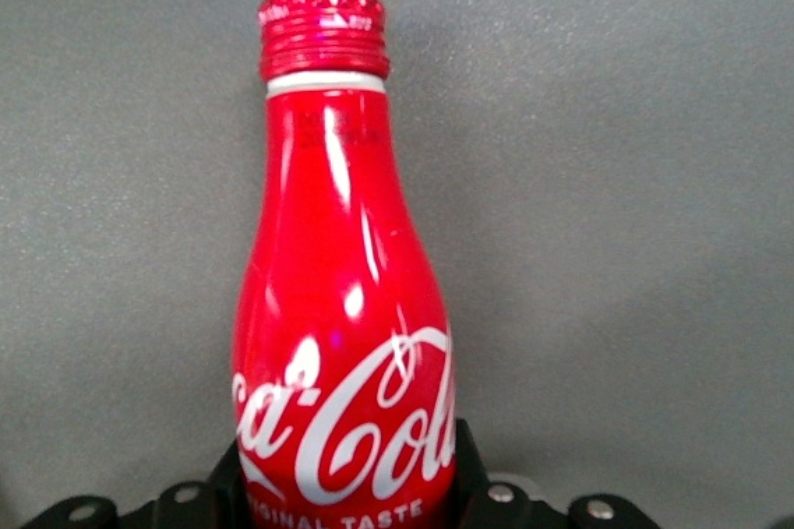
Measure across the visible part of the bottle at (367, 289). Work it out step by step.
Real size: about 4.1 cm
Edge pixels: (242, 289), (437, 289)
Size in pixels = 437 - 242 = 195 px
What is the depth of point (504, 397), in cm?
15.7
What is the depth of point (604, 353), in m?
0.156
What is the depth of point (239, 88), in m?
0.145
